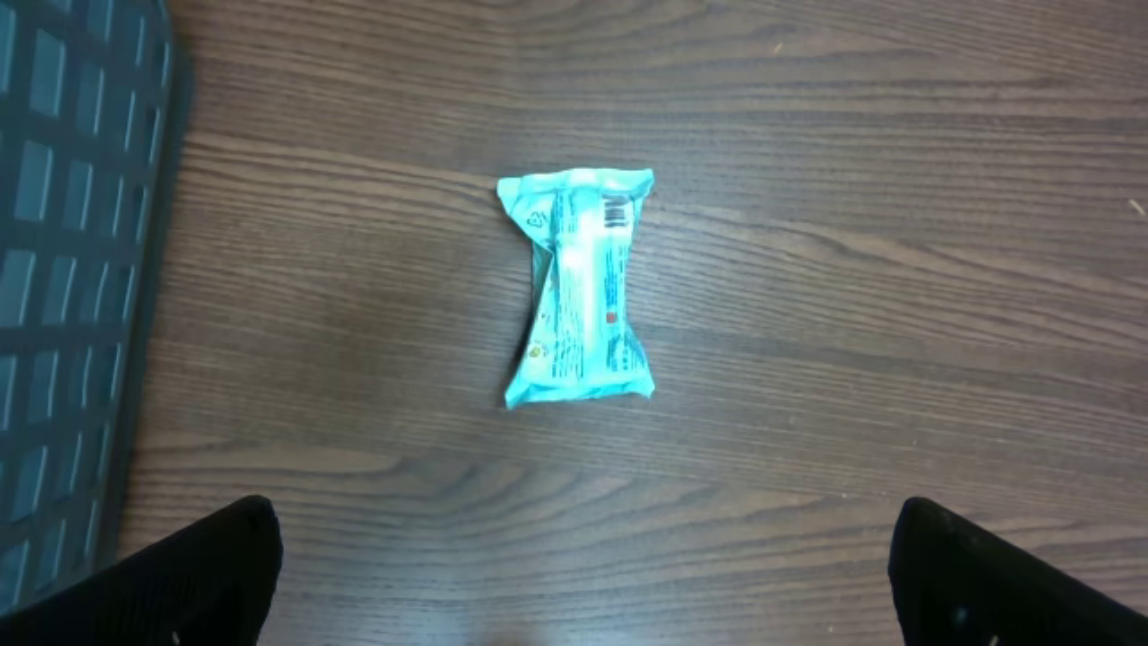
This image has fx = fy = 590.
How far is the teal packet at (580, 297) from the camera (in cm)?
31.9
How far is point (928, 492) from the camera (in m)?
0.365
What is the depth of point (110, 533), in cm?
30.6
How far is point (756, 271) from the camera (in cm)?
34.9
